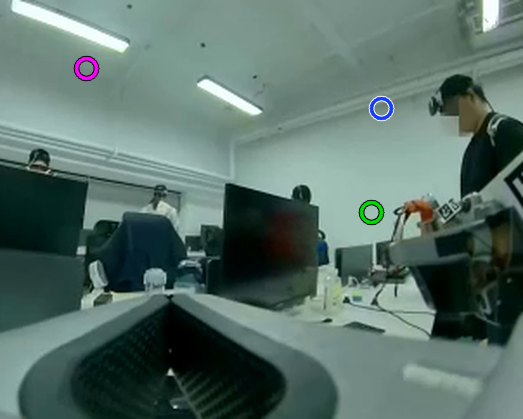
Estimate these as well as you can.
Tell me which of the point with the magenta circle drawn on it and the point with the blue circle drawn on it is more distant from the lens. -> The point with the blue circle drawn on it
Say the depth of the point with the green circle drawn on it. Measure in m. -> About 3.56 m
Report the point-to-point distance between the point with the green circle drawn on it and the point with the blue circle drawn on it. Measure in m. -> About 1.40 m
